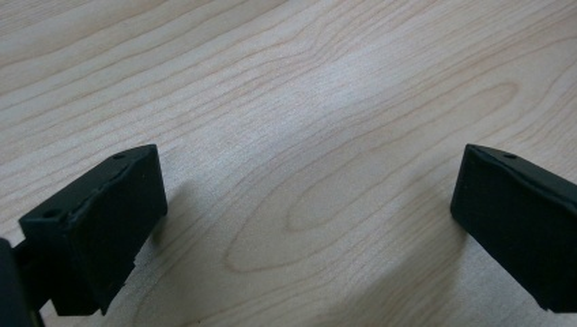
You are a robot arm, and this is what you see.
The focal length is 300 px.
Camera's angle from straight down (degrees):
22
